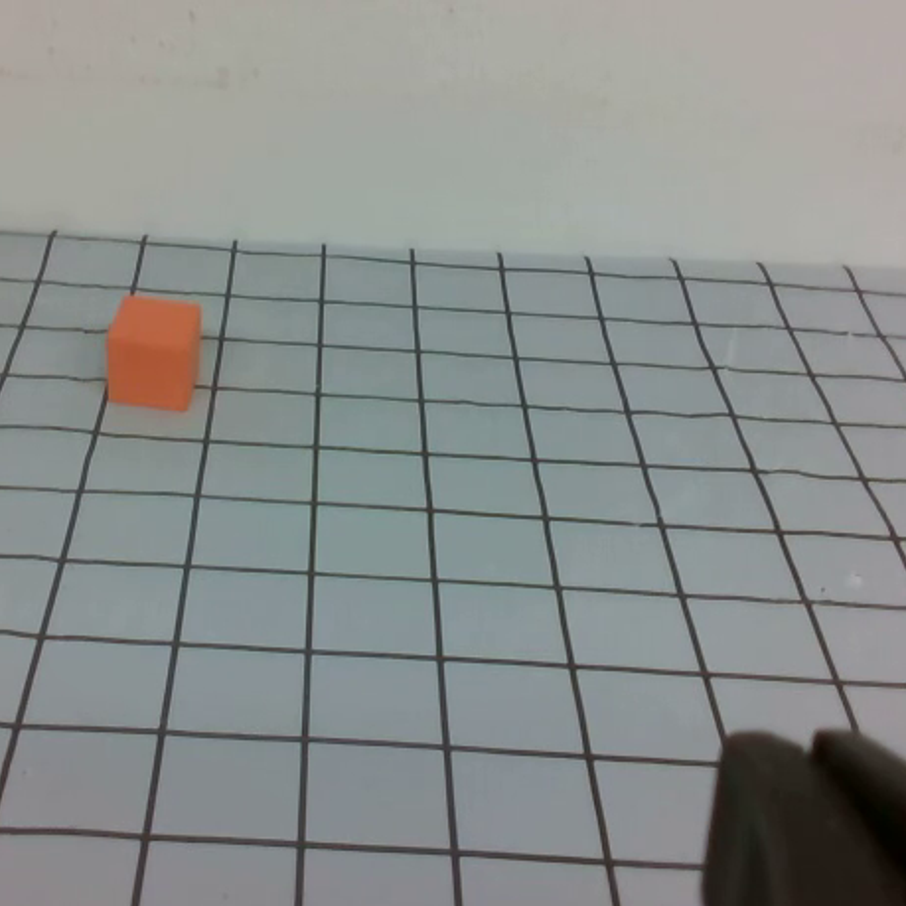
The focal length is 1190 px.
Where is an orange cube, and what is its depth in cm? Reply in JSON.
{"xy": [154, 354], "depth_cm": 53.3}
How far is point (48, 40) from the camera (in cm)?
59.8
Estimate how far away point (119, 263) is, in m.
0.641
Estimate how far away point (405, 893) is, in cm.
37.3
